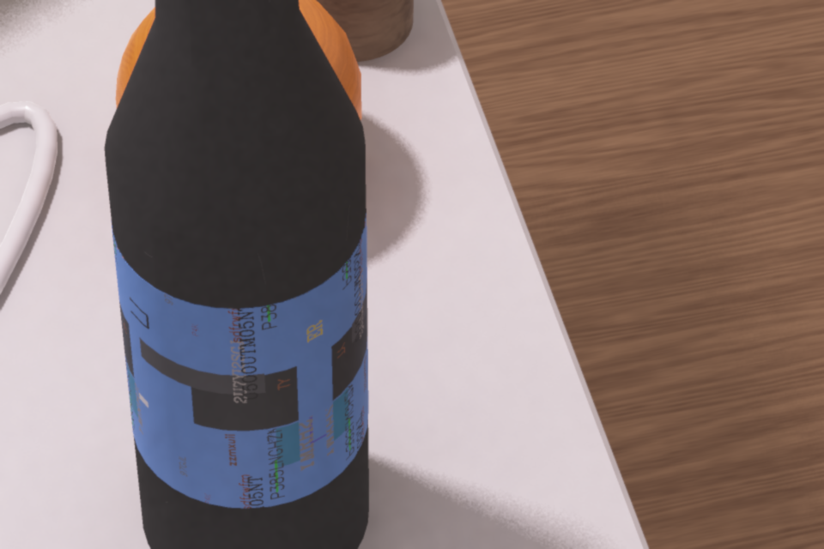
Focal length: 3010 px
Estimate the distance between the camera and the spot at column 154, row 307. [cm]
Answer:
70.0 centimeters.
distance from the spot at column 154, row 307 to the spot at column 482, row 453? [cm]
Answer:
14.0 centimeters.
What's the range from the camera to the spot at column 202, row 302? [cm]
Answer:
69.0 centimeters.
